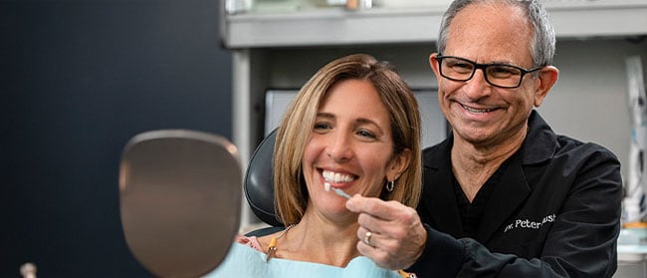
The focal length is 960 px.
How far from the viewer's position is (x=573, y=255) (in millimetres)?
1567

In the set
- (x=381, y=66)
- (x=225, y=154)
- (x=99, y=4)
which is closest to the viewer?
(x=225, y=154)

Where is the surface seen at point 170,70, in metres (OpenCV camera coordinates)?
(-0.64, -0.29, 4.00)

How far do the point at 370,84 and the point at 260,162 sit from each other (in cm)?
29

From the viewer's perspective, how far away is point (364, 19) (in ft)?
9.89

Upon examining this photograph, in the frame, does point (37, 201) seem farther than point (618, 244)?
Yes

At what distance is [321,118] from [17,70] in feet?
9.64

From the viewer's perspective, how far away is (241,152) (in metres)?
3.13

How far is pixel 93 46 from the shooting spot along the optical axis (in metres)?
4.06

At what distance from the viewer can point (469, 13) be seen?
1.74m

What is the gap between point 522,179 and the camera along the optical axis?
179cm

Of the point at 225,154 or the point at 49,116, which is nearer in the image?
the point at 225,154

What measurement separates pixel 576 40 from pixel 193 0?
1670 mm

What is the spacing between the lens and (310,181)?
61.3 inches

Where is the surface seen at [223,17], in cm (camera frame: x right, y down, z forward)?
(-32, -39, 306)

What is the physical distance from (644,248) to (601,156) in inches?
38.5

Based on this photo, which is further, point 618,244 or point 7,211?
point 7,211

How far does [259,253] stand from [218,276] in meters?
0.10

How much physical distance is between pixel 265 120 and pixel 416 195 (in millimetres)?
1616

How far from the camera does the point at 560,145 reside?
6.07 ft

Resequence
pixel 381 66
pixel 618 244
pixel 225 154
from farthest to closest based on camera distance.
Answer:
pixel 618 244 → pixel 381 66 → pixel 225 154

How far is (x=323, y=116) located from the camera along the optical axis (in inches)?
61.3

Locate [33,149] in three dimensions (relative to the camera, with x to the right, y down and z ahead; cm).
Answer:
(-126, 5, 416)
